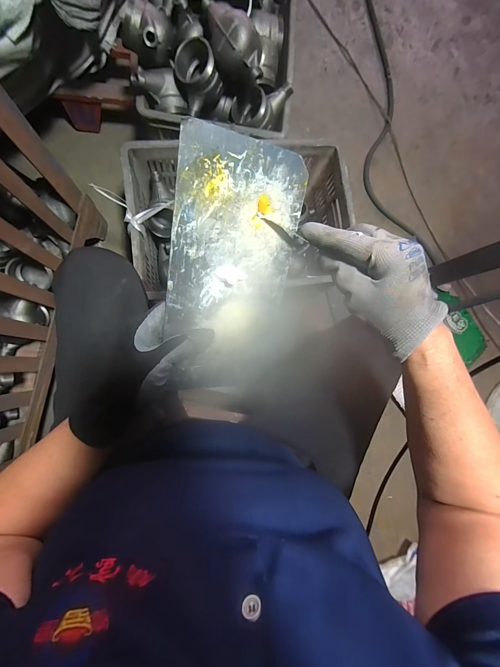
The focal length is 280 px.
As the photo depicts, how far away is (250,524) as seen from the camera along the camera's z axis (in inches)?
8.40

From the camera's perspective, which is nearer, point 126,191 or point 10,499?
point 10,499

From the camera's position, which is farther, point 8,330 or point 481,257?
point 481,257

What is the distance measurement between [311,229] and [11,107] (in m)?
0.470

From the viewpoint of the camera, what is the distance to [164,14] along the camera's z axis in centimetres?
52.0

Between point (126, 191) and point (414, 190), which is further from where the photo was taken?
point (414, 190)

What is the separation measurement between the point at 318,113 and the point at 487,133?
606 millimetres

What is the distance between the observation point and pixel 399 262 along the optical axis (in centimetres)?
21.5

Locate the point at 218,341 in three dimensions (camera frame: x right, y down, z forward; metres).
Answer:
(-0.032, 0.008, 0.293)

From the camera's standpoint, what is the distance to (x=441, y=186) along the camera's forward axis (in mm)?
927

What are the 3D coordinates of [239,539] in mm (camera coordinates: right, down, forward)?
(-7, 146, 200)

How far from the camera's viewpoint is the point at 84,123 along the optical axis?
735 mm

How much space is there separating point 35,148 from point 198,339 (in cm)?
45.9

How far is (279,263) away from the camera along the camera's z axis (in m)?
0.285

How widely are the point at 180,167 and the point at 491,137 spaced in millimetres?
1281

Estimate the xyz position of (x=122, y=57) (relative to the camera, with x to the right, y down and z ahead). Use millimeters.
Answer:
(-355, -770, 790)

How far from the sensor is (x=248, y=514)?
0.734 ft

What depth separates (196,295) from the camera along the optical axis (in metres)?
0.264

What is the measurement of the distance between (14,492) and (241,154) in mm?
355

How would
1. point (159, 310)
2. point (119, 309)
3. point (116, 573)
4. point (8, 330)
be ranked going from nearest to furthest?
point (116, 573)
point (159, 310)
point (119, 309)
point (8, 330)

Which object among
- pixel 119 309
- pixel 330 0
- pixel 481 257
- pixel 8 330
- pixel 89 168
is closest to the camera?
pixel 119 309

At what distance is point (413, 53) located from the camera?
0.961m

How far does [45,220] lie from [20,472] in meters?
0.449
